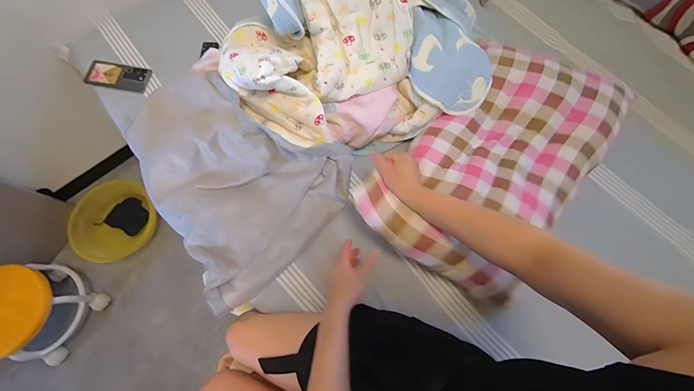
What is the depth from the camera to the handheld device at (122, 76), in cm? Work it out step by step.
Opposite edges: (87, 70), (149, 81)
True size across the view ≈ 16.8 cm
Apparent size = √((149 − 87)² + (81 − 70)²) = 63 px
Focal length ≈ 300 px
Distance = focal length × true size / apparent size = 300 × 16.8 / 63 = 80.0 cm
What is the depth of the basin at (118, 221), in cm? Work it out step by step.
Opposite edges: (67, 220), (158, 220)
True size across the view ≈ 34.1 cm
Apparent size = 158 − 67 = 91 px
Distance = focal length × true size / apparent size = 300 × 34.1 / 91 = 112.4 cm
